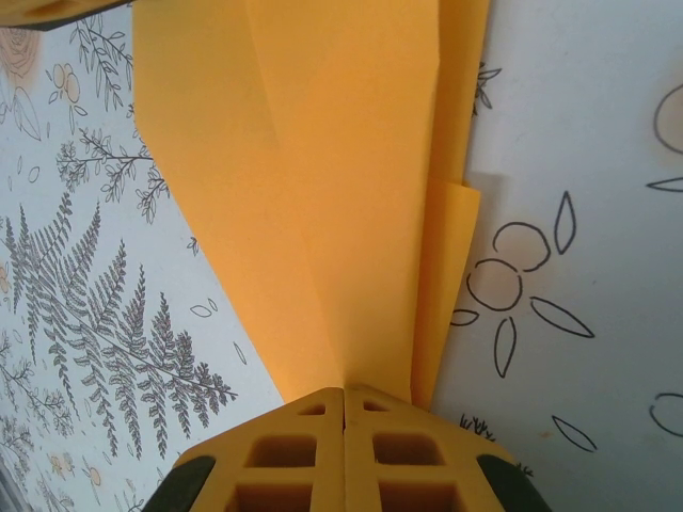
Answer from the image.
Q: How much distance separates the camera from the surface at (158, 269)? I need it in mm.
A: About 130 millimeters from the camera.
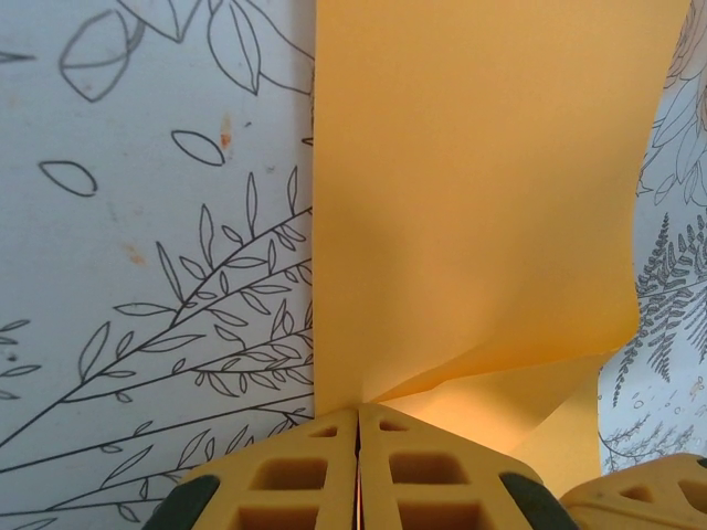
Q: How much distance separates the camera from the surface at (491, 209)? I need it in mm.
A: About 90 millimeters from the camera.
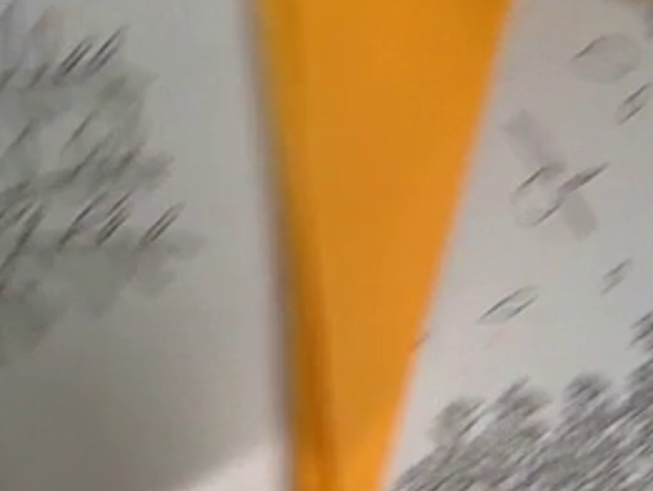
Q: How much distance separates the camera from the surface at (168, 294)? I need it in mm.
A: About 107 millimeters from the camera.
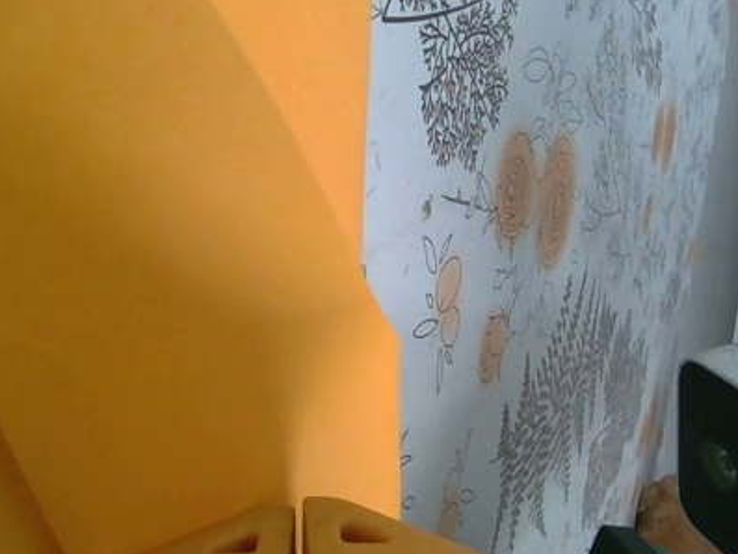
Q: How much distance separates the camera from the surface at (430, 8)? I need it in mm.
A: About 127 millimeters from the camera.
